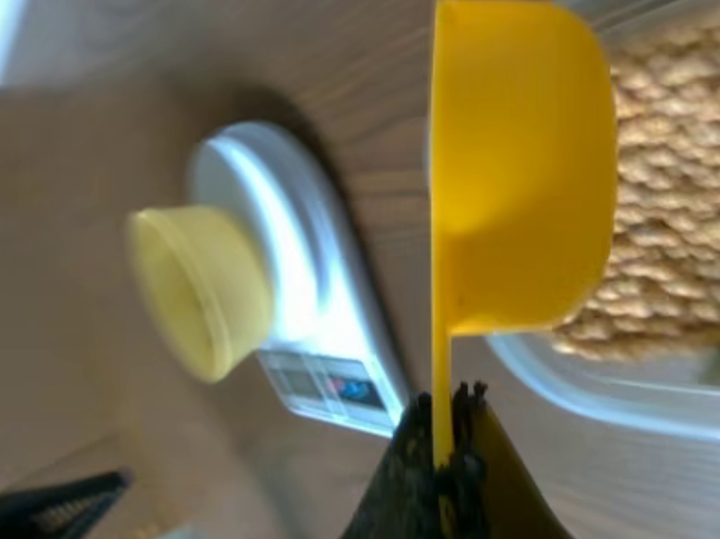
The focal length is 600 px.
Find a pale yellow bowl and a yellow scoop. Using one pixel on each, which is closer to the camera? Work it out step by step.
Pale yellow bowl: pixel (201, 273), depth ≈ 34.0 cm
Yellow scoop: pixel (521, 101), depth ≈ 9.9 cm
Compare the depths: 9.9 < 34.0
Closer: yellow scoop
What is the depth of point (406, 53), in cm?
28.4
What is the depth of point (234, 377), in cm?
59.6
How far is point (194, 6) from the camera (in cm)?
41.1
